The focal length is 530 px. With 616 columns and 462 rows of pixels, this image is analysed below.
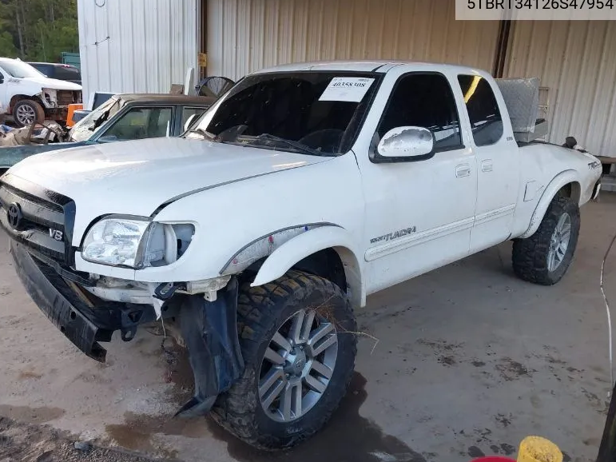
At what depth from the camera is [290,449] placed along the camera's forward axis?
273 centimetres

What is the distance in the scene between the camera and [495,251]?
6.18m

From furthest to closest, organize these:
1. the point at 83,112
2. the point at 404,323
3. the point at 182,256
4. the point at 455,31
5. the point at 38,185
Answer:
the point at 455,31 > the point at 83,112 > the point at 404,323 > the point at 38,185 > the point at 182,256

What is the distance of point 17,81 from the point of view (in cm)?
1495

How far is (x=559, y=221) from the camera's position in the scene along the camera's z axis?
4.88 meters

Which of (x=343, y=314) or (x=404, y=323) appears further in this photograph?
(x=404, y=323)

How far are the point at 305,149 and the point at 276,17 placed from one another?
8.53 m

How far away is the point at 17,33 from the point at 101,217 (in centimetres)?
4558

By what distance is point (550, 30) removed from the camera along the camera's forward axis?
9.95 metres

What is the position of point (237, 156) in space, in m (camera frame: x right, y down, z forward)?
(-0.40, -0.42, 2.95)

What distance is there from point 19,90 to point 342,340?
15525 millimetres

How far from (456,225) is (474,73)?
1237 millimetres

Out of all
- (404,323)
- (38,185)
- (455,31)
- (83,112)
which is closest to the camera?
(38,185)

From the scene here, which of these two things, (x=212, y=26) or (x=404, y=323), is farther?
(x=212, y=26)

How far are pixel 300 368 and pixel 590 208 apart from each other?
7.72m

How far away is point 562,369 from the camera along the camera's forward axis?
11.8ft

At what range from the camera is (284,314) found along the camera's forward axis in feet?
8.18

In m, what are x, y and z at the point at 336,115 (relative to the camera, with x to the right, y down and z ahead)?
(0.17, -0.70, 3.20)

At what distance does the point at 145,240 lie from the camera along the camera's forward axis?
2.22 m

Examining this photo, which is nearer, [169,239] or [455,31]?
[169,239]

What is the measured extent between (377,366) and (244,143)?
1737mm

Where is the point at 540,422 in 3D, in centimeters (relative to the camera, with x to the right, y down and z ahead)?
(133, 109, 301)

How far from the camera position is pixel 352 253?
2.89m
